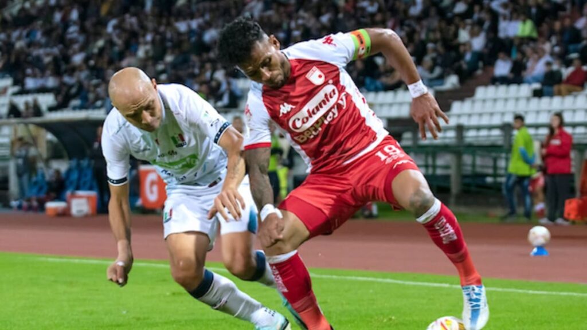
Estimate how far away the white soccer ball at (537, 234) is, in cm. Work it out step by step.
Edge pixels: (527, 236), (550, 236)
Physical size ≈ 31.4 cm
Size in pixels = 550 − 527 = 23 px
Focal length ≈ 1020 px
Distance from the camera = focal length × physical size ÷ size in pixels = 1020 × 31.4 ÷ 23 = 1392.5 cm
